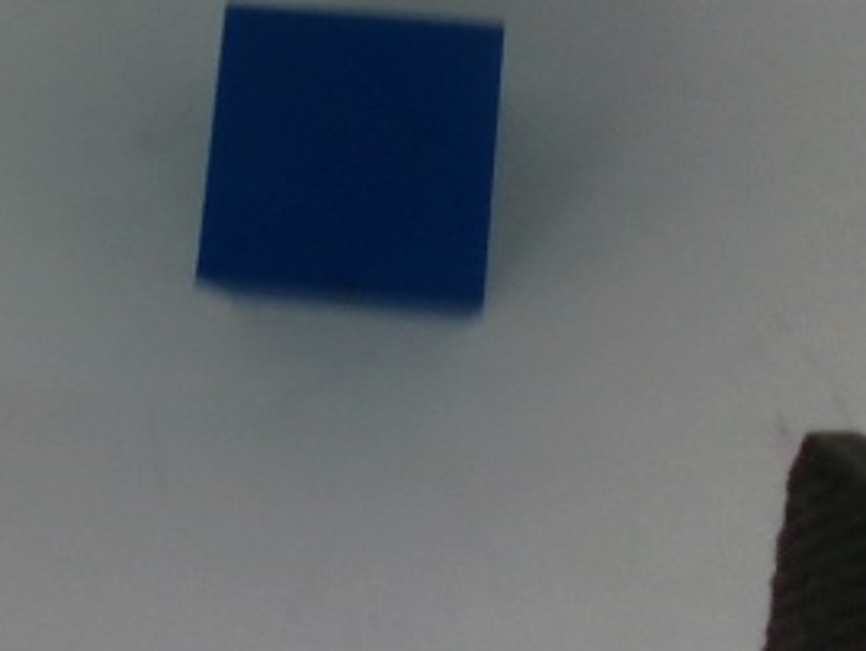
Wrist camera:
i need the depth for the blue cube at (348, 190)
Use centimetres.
That's 25.4 centimetres.
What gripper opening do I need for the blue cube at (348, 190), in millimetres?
Maybe 49 millimetres.
